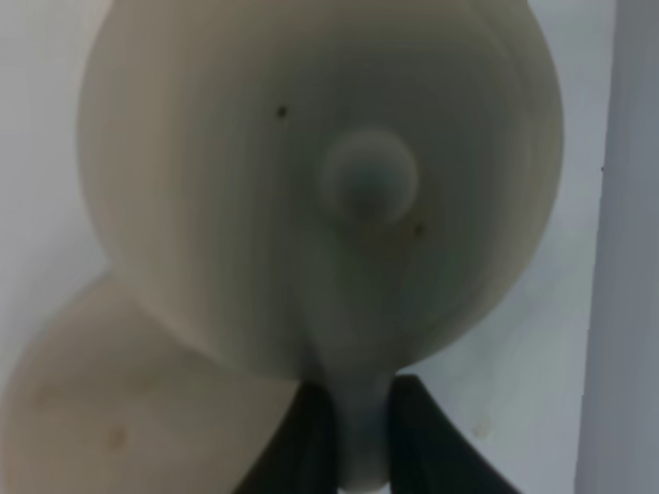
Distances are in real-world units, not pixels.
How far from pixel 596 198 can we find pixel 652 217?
0.057 meters

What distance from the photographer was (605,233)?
315 millimetres

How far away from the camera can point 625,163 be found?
1.006 ft

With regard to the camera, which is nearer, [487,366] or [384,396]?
[384,396]

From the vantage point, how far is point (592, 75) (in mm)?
271

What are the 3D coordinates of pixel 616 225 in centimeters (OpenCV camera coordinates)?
(14.6, -1.3, 31.7)

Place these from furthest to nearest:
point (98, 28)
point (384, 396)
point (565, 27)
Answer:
point (565, 27)
point (98, 28)
point (384, 396)

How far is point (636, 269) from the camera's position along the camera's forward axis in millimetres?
335

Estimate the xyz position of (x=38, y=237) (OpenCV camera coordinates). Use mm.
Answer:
(-77, -4, 167)

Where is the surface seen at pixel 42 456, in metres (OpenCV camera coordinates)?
(-0.078, 0.056, 0.171)

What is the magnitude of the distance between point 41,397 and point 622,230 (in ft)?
0.911

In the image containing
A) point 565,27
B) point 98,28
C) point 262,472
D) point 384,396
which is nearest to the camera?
point 262,472

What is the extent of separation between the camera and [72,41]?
0.160 m

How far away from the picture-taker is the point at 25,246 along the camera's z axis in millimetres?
166

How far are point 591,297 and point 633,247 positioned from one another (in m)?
0.040

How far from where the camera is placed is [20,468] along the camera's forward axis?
6.73 inches

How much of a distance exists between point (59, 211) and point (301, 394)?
0.097 meters

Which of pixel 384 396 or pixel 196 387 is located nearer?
pixel 384 396

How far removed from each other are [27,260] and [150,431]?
61 mm

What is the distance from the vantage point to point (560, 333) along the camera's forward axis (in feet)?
1.004

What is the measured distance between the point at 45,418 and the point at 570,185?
0.229 m

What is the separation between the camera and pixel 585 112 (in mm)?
274

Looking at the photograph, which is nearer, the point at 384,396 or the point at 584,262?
the point at 384,396
